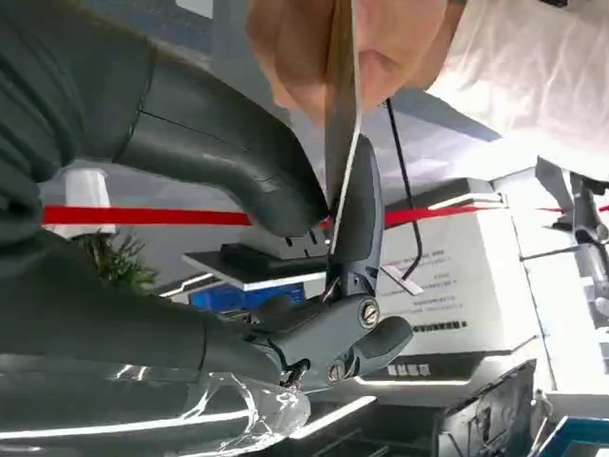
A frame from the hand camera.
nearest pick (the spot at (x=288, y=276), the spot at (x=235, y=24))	spot at (x=288, y=276)
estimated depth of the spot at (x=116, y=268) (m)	2.7
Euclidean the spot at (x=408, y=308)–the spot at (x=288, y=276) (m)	5.7
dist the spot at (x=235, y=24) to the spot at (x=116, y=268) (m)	1.9
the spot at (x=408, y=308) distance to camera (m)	6.4
